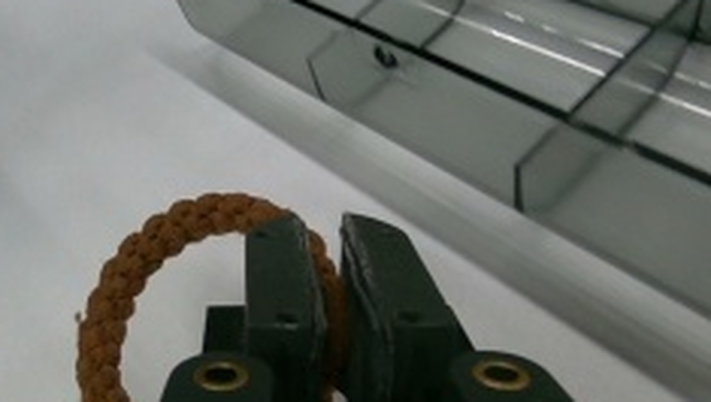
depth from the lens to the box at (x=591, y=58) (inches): 6.8
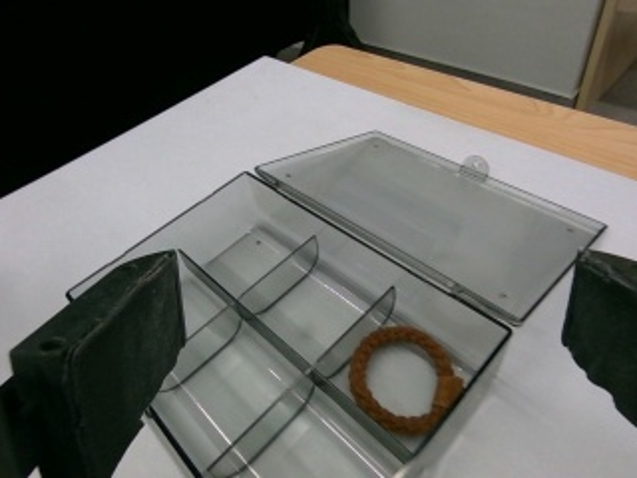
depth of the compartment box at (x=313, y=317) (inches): 9.4
